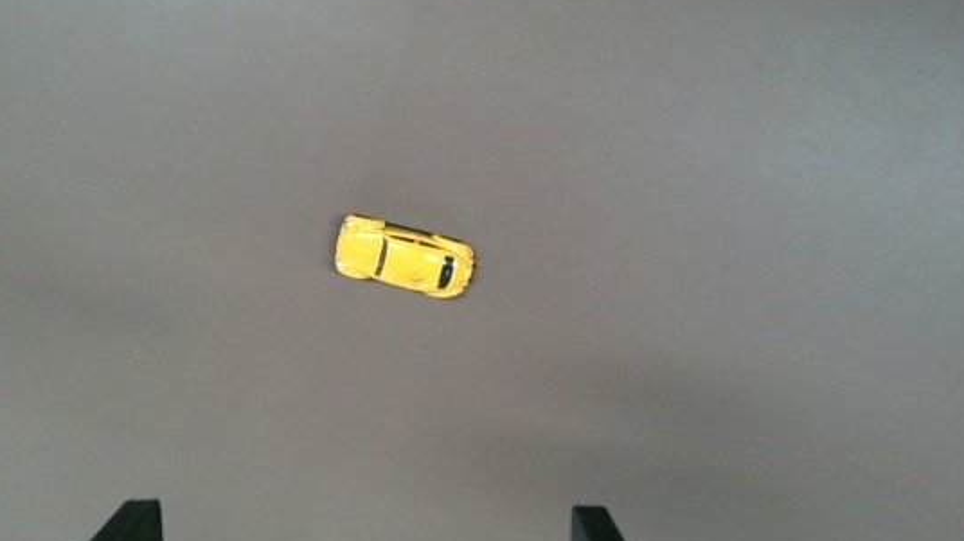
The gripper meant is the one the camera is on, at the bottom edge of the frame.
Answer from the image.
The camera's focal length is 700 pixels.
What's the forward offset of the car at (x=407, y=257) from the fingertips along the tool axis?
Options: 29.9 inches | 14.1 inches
14.1 inches

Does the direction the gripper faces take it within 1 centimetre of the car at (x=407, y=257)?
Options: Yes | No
No

